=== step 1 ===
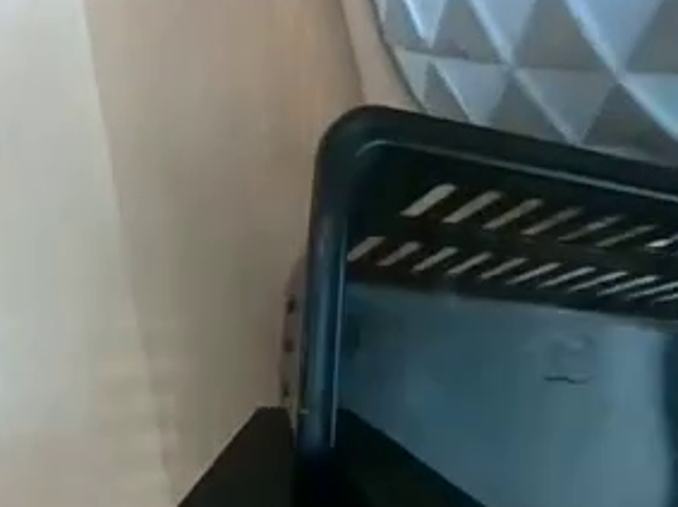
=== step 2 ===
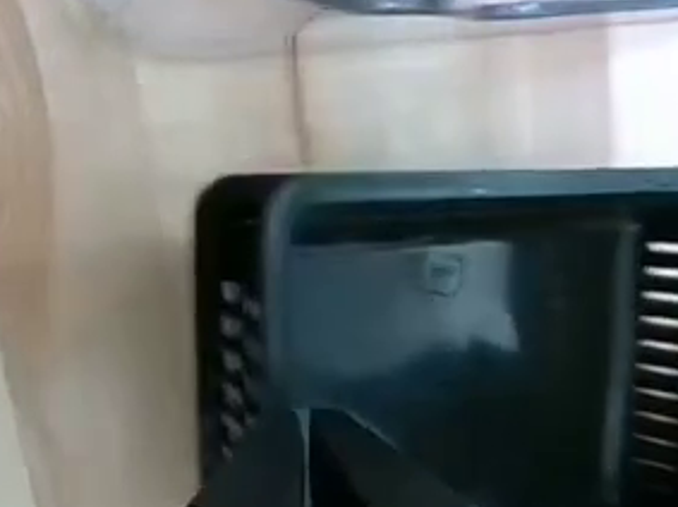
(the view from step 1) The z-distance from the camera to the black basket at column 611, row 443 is 0.182 meters.
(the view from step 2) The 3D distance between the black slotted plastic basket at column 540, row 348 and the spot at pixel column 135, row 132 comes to 0.126 meters.
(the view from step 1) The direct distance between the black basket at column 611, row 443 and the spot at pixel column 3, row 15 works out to 0.157 meters.
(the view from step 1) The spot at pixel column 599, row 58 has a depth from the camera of 0.118 meters.
